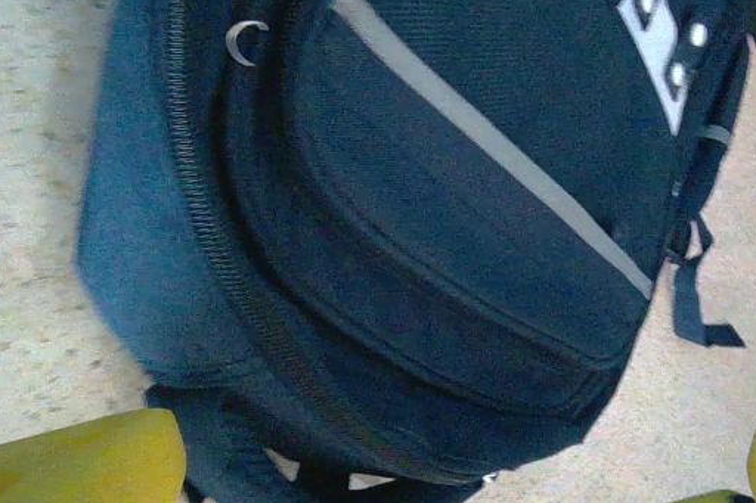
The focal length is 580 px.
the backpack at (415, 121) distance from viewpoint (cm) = 19.6
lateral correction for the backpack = left
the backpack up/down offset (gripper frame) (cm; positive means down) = -1.7
